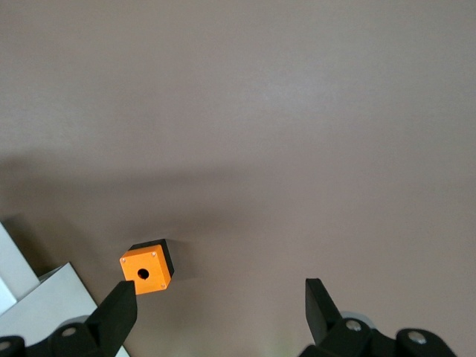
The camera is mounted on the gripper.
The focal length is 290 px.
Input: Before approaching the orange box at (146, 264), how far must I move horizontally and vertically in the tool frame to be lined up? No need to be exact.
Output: Left: 16 centimeters, down: 14 centimeters.
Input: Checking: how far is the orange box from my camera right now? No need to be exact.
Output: ~54 centimeters.
